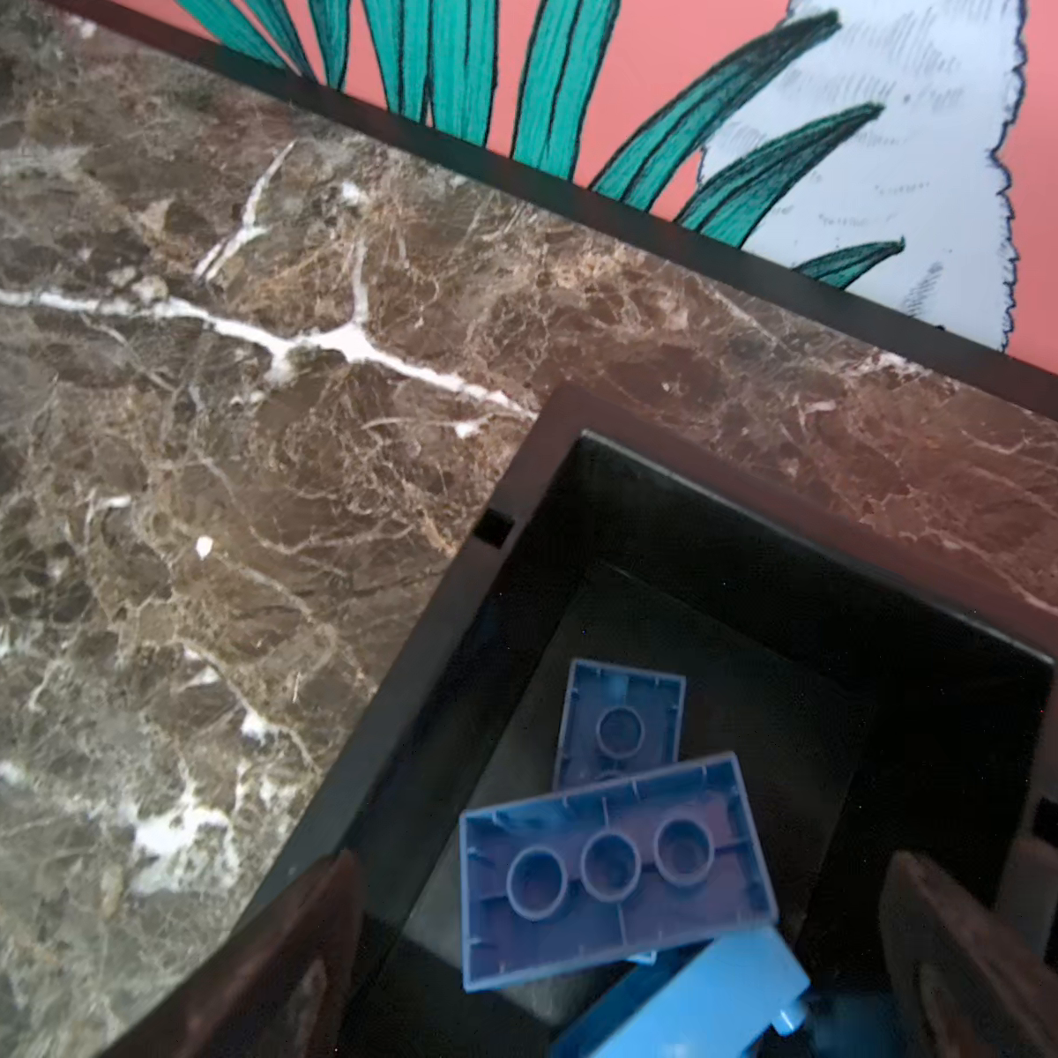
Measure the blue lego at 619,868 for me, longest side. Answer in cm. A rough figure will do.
It's 6 cm long.
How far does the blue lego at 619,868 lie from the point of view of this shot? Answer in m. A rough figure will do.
Maybe 0.13 m.
